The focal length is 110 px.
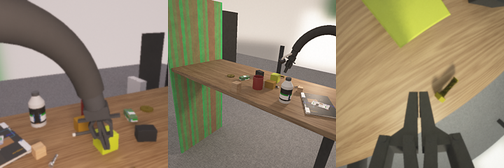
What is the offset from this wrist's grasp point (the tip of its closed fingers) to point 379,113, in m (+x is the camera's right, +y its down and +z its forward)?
(-0.069, 0.038, 0.070)

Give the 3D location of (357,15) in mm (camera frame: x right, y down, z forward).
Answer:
(-83, -91, 104)

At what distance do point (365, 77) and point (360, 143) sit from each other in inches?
6.28

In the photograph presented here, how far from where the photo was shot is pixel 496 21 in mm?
150

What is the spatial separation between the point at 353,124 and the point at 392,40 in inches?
6.44

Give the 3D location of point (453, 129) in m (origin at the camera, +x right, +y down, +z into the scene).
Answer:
(0.590, 0.811, 1.717)

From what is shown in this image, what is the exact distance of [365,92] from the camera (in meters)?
0.149

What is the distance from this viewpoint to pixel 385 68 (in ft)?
0.471

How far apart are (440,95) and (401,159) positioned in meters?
2.261

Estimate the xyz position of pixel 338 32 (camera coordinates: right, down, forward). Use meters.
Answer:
(-0.113, -0.070, 0.105)

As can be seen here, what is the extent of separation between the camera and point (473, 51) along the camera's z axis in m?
0.165

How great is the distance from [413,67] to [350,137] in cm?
19.7

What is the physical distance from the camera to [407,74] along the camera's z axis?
155 mm

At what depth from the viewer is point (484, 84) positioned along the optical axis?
0.203m

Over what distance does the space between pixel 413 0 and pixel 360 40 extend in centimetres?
9.0

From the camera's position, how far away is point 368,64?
13.5cm

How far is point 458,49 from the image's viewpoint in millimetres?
157

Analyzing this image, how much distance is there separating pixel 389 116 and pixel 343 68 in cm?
11.0

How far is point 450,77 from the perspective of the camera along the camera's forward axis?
174 millimetres
